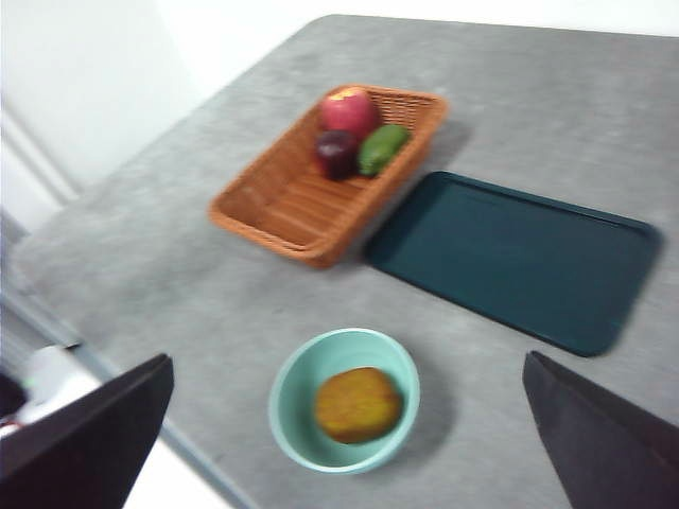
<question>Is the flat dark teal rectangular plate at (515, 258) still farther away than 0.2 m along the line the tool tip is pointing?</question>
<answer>yep</answer>
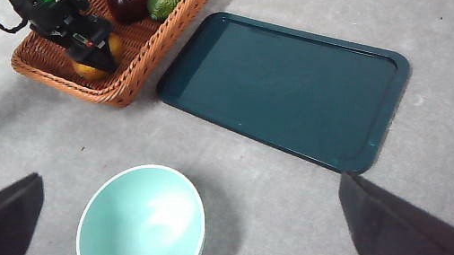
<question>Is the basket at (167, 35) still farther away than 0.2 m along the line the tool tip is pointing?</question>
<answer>yep</answer>
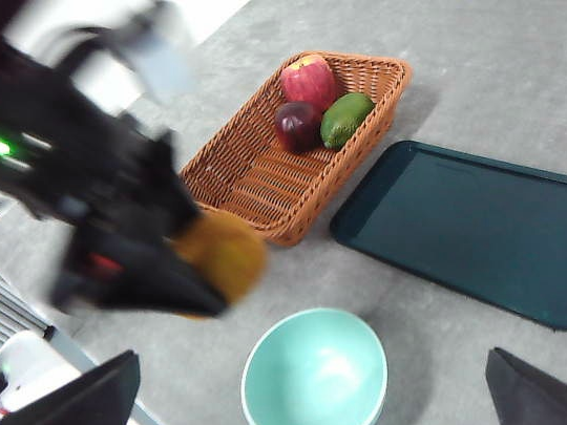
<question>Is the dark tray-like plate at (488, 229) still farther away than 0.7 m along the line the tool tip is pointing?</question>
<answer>nope</answer>
